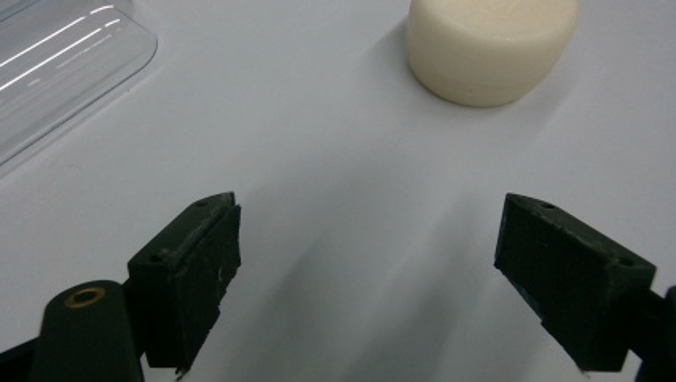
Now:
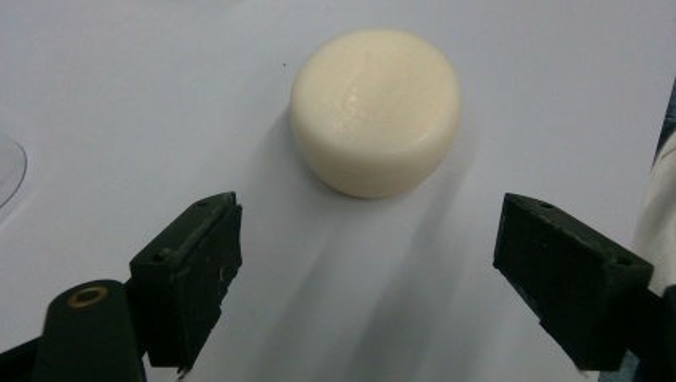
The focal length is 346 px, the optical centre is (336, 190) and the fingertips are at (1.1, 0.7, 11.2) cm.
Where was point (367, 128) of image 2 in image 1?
[489, 19]
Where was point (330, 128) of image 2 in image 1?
[454, 15]
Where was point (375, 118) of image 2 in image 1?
[498, 13]
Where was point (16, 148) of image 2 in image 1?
[150, 34]
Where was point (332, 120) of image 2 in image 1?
[457, 9]
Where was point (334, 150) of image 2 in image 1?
[451, 31]
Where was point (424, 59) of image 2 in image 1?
out of view
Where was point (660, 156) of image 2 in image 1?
out of view
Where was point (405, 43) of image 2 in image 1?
out of view
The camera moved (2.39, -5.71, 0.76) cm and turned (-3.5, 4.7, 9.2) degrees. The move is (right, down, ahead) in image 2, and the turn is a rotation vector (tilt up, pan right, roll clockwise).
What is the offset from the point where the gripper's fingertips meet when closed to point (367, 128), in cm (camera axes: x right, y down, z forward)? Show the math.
Match in image 1: (489, 19)
Lens distortion: small
With the camera's turn undone = (489, 19) rotated by (3.5, -4.7, -9.2) degrees = (430, -23)
Disparity in y = -23 − 128 = -151 px
Pixels from centre = -23 − 190 = -213 px
Depth = (focal length × move down − pixels from centre × move ahead) / disparity = (346 × (-5.71) − (-213) × 0.76) / (-151) = (-1975.66 − (-161.88)) / (-151) = -1813.78 / (-151) = 12.0 cm
Right of the camera = (x − centre x) × depth / focal length = (367 − 336) × 12.0 / 346 = 1.1 cm
Down from the camera = (y − centre y) × depth / focal length = (128 − 190) × 12.0 / 346 = -2.2 cm
From the fingertips = (right, down, depth) − fingertips = (1.1, -2.2, 12.0) − (1.1, 0.7, 11.2) = (0.0, -2.9, 0.8) cm
Between the fingers? no
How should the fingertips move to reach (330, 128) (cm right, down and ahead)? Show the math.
Match in image 1: (454, 15)
Lens distortion: small
With the camera's turn undone = (454, 15) rotated by (3.5, -4.7, -9.2) degrees = (395, -23)
Disparity in y = -23 − 128 = -151 px
Pixels from centre = -23 − 190 = -213 px
Depth = (focal length × move down − pixels from centre × move ahead) / disparity = (346 × (-5.71) − (-213) × 0.76) / (-151) = (-1975.66 − (-161.88)) / (-151) = -1813.78 / (-151) = 12.0 cm
Right of the camera = (x − centre x) × depth / focal length = (330 − 336) × 12.0 / 346 = -0.2 cm
Down from the camera = (y − centre y) × depth / focal length = (128 − 190) × 12.0 / 346 = -2.2 cm
From the fingertips = (right, down, depth) − fingertips = (-0.2, -2.2, 12.0) − (1.1, 0.7, 11.2) = (-1.3, -2.9, 0.8) cm
Between the fingers? no
